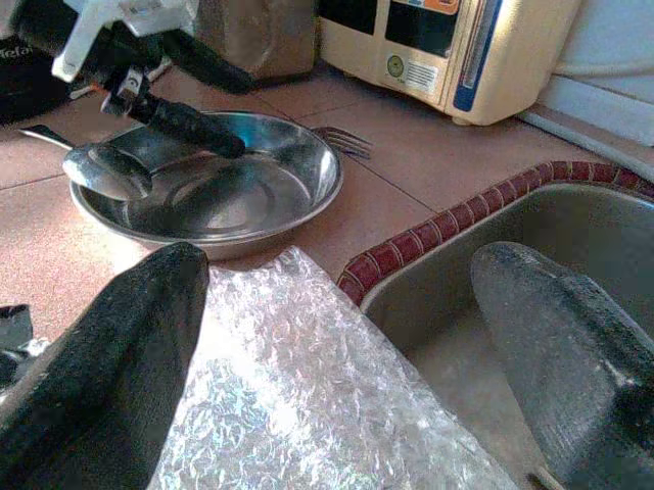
Input: How far does the spot at <57, 216> lie from the point of view of this shot?
A. 262mm B. 124mm C. 59mm
Output: A
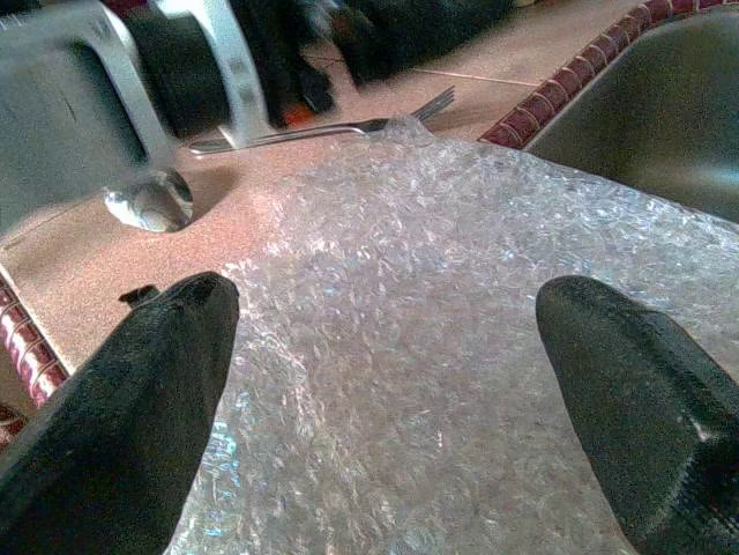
Input: How far does the spot at <326, 231> lie from the point of view of this shot?
A. 77mm B. 169mm
Output: B
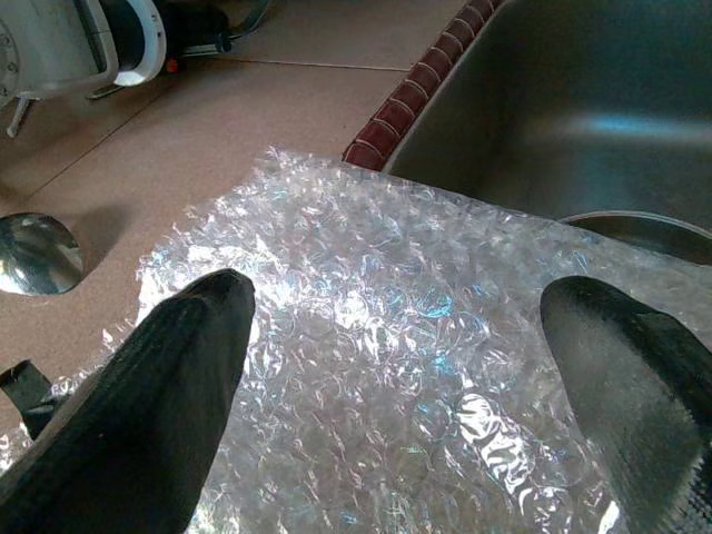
Input: How far does the spot at <63, 77> lie from the point of view of this shot?
A. 521mm B. 758mm C. 359mm D. 247mm
Output: D
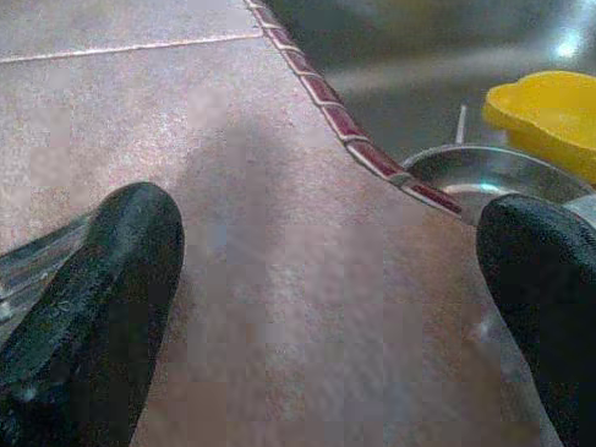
Input: How far does the spot at <318, 10> lie from the point of view of this shot?
A. 373mm B. 684mm
Output: A
